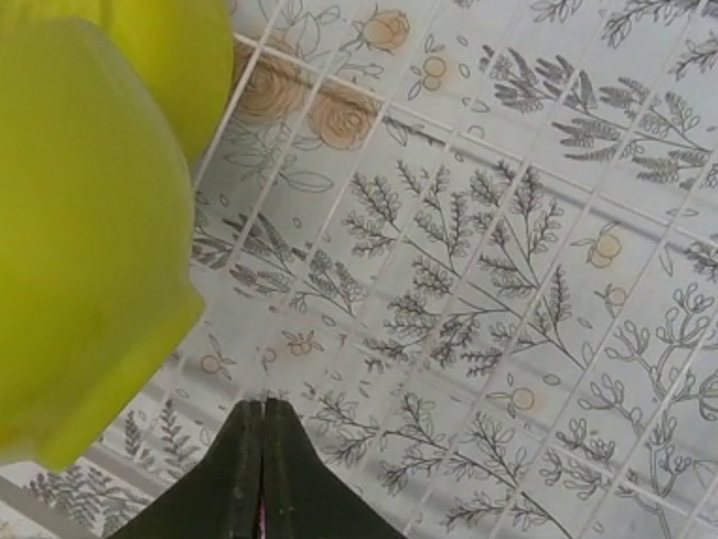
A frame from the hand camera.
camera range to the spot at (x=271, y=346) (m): 0.323
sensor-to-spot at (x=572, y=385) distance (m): 0.308
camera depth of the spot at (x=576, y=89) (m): 0.310
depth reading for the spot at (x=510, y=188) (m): 0.312
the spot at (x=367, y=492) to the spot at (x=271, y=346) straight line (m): 0.076
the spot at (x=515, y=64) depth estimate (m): 0.313
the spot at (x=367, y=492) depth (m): 0.317
